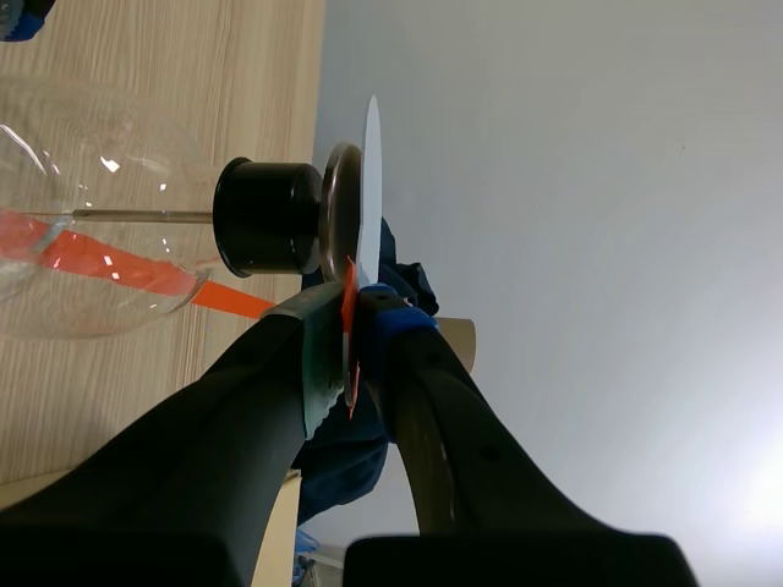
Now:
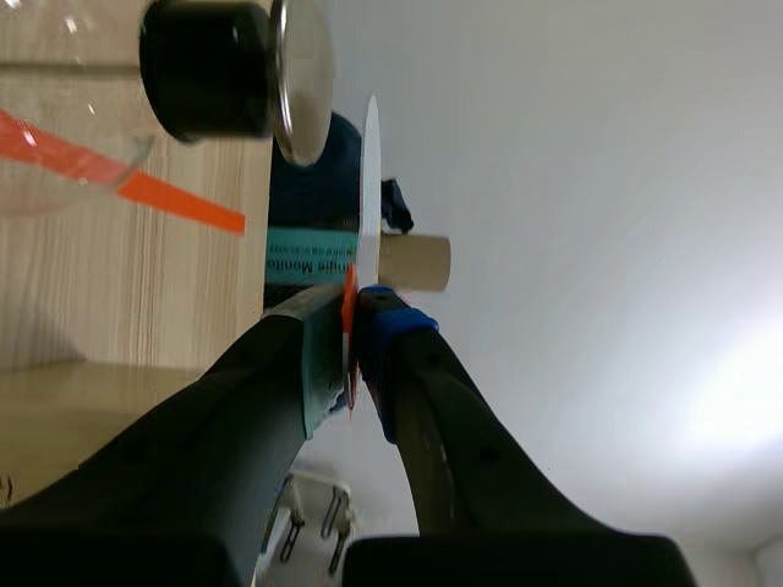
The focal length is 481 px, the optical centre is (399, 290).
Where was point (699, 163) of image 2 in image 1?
[718, 239]
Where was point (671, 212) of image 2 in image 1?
[694, 286]
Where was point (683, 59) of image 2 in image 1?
[691, 143]
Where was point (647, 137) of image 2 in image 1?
[664, 216]
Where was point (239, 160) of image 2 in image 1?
hidden
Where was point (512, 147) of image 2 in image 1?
[531, 228]
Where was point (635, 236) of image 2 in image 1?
[660, 311]
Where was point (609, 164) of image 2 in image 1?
[628, 242]
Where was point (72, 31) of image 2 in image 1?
[160, 189]
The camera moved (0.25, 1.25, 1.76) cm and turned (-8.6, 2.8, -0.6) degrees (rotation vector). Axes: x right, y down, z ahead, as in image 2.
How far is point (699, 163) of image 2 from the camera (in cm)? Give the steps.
Match in image 1: (718, 239)
Lens distortion: small
With the camera's turn undone = (718, 239) rotated by (8.6, -2.8, 0.6) degrees = (694, 170)
Shift in y = 170 − 163 = 7 px, too small to triangulate
Estimated depth ≈ 97.8 cm
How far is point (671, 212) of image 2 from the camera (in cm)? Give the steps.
Match in image 1: (694, 286)
Lens distortion: small
With the camera's turn undone = (694, 286) rotated by (8.6, -2.8, 0.6) degrees = (666, 217)
Shift in x = 666 − 671 = -5 px, too small to triangulate
Estimated depth ≈ 105.4 cm
